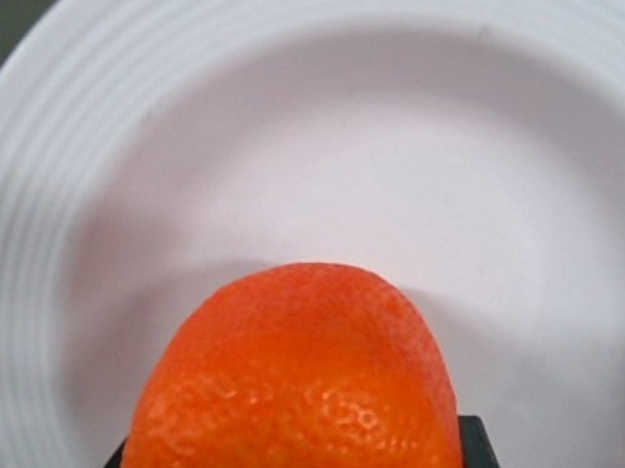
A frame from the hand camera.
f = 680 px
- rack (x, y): Not in this picture
- orange (x, y): (293, 449)
- the spot at (21, 164) depth: 16 centimeters
